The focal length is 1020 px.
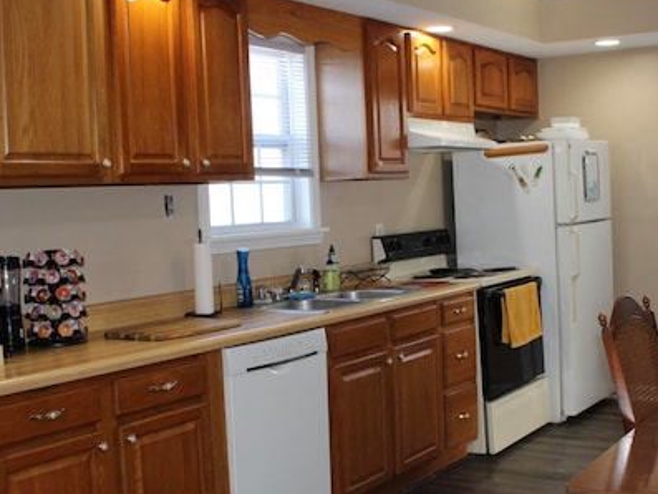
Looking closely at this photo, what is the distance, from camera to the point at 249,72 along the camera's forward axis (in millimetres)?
4134

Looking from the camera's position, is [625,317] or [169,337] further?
[169,337]

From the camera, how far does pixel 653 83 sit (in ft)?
20.3

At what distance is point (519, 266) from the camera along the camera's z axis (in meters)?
5.77

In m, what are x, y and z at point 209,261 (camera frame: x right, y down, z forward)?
(-0.46, 0.06, 4.01)

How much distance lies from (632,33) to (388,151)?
1.72m

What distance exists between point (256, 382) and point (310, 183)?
1567 millimetres

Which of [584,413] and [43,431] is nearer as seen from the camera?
[43,431]

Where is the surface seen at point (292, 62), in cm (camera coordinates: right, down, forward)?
(-17, -86, 483)

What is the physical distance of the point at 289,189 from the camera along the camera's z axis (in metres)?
4.92

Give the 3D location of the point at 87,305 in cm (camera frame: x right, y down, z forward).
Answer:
(-88, 22, 375)

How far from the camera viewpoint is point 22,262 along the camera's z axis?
350 cm

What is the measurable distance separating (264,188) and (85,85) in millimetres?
1459

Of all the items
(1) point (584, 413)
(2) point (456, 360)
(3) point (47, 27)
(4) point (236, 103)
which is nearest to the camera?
(3) point (47, 27)

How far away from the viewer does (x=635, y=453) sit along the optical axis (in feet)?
7.58

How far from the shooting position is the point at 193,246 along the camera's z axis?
4.12 metres

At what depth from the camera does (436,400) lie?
4.76 metres

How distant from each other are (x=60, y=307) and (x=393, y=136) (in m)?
2.17

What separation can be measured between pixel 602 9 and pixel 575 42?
0.25 metres

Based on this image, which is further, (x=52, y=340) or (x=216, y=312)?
(x=216, y=312)

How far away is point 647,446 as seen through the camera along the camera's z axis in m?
2.36

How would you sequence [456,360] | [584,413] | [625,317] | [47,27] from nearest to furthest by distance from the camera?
[625,317]
[47,27]
[456,360]
[584,413]

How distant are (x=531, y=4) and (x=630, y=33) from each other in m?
0.59
